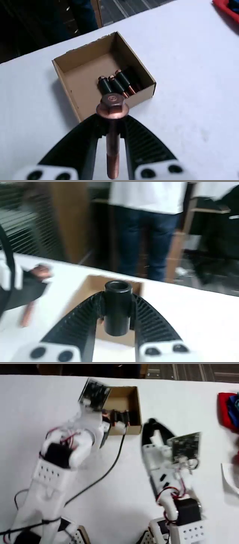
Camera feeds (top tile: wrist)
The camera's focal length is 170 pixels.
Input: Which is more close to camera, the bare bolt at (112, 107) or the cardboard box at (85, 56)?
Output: the bare bolt
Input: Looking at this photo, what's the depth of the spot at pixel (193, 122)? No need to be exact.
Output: 32 cm
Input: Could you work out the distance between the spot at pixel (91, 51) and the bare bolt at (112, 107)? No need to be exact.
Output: 29 cm
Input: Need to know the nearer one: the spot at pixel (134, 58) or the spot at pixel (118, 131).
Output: the spot at pixel (118, 131)
